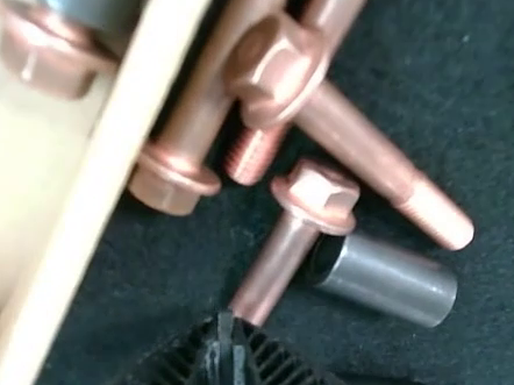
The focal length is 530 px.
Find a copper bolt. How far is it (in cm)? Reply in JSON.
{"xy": [49, 51], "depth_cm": 9.7}
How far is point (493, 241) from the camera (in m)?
0.160
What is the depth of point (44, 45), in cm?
9.6
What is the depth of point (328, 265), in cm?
14.2
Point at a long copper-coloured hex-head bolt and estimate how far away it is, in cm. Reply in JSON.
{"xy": [318, 198], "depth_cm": 13.1}
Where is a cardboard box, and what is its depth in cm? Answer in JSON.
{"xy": [23, 169], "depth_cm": 12.1}
